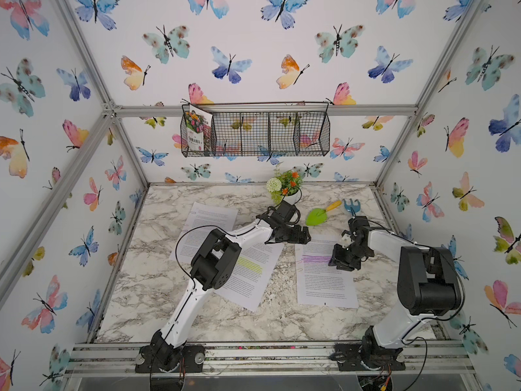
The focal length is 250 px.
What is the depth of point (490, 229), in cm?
65.5
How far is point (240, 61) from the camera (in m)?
0.84
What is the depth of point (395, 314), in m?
0.57
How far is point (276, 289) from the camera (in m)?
0.90
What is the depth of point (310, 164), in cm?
119.3
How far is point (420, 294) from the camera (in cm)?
48.0
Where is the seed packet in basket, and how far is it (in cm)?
(197, 121), 89.6 cm
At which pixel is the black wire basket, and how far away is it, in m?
(284, 128), 1.008 m
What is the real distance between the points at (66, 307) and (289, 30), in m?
1.10
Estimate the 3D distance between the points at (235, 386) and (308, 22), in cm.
112.5
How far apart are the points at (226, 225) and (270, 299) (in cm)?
36.2
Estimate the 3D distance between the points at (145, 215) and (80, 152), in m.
0.40
